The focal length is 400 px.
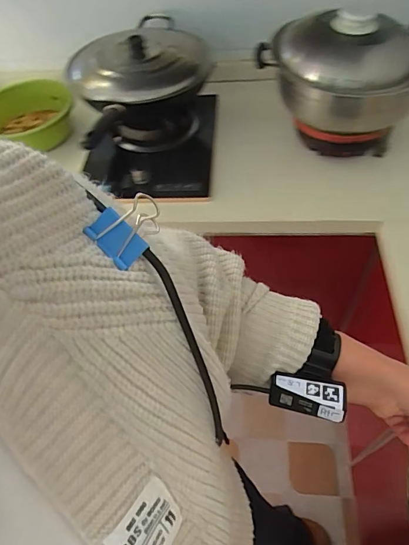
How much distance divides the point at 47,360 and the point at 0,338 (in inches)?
0.98

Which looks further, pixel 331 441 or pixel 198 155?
pixel 331 441

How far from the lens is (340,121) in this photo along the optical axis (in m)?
0.793

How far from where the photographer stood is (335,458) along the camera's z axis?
1.235 metres

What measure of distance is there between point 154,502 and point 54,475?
0.198 feet

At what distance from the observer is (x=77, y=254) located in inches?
8.01

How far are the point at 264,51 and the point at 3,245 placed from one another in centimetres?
83.9

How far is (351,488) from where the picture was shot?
119.1cm

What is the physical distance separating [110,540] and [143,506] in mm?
22

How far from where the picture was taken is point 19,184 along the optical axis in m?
0.195

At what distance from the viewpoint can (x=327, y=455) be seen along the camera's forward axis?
1.239m

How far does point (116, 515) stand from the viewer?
0.670 feet

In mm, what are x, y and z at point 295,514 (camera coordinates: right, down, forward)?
(259, 692, 1130)

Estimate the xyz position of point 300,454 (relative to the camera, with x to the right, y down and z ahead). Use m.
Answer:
(0.298, 0.565, 1.229)

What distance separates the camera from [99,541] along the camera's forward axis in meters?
0.196

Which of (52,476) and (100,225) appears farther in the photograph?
(100,225)

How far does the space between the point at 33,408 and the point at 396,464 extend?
126.4cm

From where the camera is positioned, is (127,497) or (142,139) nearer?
(127,497)

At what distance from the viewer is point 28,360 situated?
0.181 meters

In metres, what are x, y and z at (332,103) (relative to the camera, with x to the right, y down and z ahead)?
(0.245, -0.323, 0.756)

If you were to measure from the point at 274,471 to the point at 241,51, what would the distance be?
3.919 ft

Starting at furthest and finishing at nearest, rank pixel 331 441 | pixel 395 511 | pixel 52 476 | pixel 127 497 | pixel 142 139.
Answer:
pixel 331 441 > pixel 395 511 > pixel 142 139 > pixel 127 497 > pixel 52 476

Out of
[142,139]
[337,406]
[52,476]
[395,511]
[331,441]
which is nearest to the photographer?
[52,476]
